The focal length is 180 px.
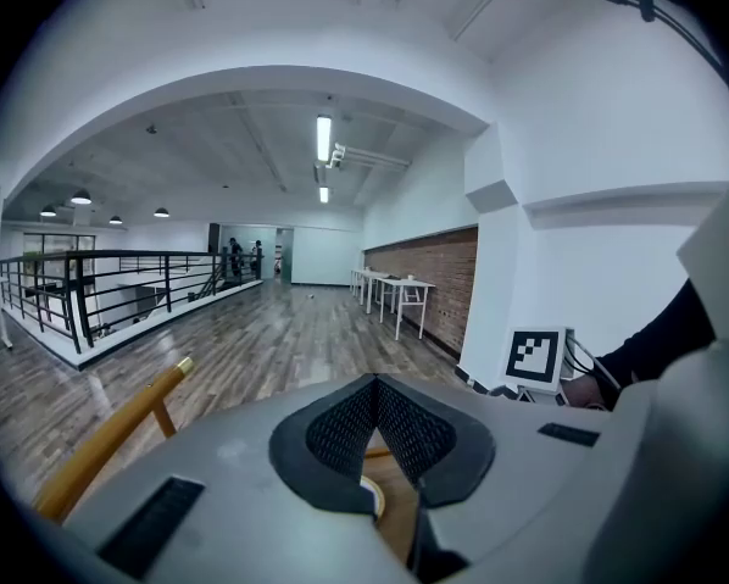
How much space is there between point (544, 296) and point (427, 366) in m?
1.21

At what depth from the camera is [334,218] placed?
5.61 meters

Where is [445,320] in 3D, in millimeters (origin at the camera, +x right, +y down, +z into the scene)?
(975, 344, 2106)

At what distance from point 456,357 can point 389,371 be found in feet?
2.67

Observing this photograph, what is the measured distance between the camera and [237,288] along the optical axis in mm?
4450

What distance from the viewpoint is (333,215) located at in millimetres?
5576

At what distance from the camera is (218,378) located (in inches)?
47.67

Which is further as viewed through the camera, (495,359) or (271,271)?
(271,271)

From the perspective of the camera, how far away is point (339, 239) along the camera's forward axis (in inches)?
227.61

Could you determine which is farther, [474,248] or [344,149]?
[344,149]

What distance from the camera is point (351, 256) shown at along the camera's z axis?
19.580 feet

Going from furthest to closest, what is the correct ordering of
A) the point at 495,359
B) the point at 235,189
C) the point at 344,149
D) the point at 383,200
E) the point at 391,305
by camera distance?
1. the point at 235,189
2. the point at 383,200
3. the point at 391,305
4. the point at 344,149
5. the point at 495,359

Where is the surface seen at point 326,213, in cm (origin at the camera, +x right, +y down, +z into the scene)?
(-122.8, -246.2, 551.5)

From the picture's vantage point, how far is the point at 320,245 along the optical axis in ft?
18.61

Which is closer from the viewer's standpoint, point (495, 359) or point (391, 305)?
point (495, 359)

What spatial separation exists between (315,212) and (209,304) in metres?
3.92

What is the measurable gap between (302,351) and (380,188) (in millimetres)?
4284

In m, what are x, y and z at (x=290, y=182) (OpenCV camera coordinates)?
(-2.203, -3.216, 4.771)

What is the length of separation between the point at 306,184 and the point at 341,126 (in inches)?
118.03

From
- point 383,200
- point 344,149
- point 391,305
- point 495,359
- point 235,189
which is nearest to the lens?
point 495,359

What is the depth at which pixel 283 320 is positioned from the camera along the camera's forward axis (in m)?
2.79

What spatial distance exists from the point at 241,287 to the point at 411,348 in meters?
4.77

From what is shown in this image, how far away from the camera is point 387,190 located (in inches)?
152.89
